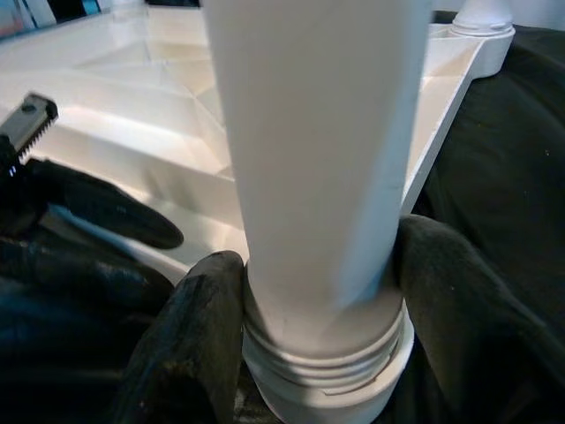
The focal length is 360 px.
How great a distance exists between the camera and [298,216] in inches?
2.66

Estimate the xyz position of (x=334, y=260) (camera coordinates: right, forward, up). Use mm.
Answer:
(10, 73, -11)

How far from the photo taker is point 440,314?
67 millimetres

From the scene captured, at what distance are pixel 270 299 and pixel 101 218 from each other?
94 millimetres

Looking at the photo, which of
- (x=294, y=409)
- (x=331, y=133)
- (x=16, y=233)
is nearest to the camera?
(x=331, y=133)

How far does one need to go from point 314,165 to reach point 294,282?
1.11 inches

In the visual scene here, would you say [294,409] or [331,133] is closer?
[331,133]

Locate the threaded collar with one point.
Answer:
(330, 381)

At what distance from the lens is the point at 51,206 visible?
0.485 feet

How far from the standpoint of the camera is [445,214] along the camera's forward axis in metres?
0.204

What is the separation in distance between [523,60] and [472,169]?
186mm

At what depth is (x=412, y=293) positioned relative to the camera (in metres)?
0.076

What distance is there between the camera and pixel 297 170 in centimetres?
6.3

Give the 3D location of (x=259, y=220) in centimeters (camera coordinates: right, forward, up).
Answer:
(-0.5, 7.2, -0.2)

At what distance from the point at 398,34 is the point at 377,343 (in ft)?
0.221

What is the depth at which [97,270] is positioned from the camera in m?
0.121

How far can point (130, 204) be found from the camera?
0.149m

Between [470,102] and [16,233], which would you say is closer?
[16,233]
